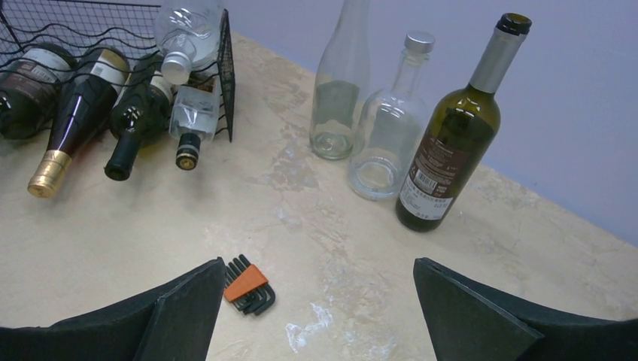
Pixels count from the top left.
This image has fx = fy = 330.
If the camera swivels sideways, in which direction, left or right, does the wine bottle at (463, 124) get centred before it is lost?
right

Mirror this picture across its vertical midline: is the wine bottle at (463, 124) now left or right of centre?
left

